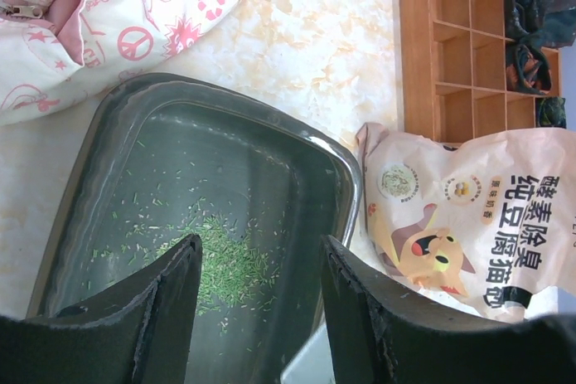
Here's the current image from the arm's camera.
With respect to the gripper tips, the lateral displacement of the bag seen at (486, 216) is 242 millimetres to the right.
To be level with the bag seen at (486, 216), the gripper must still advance 150 millimetres.
